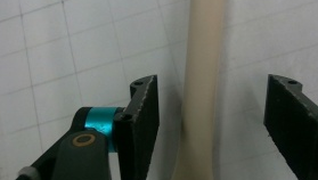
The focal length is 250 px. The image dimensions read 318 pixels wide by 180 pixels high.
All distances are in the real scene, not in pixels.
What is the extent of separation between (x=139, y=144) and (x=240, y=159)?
5.1 centimetres

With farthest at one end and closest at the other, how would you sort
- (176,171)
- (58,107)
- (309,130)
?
(58,107) → (176,171) → (309,130)

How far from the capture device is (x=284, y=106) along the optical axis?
7.2cm

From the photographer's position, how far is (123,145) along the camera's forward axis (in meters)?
0.071

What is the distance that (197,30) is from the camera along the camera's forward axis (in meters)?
0.095

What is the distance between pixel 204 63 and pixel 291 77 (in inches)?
1.57

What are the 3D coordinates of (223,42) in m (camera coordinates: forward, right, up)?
(0.104, 0.028, 0.021)

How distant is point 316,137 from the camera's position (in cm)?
5.8

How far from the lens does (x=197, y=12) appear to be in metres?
0.096

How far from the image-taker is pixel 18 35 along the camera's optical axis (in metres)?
0.135

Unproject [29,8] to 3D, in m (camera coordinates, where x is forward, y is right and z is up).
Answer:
(0.136, -0.067, 0.043)

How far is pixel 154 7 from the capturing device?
0.392ft

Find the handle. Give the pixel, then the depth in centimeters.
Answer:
[204,51], 9.4 centimeters

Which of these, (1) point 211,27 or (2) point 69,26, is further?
(2) point 69,26

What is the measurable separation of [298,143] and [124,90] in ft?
0.253

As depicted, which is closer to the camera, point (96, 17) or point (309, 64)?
point (309, 64)

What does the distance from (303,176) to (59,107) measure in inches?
4.20

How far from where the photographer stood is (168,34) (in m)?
0.116
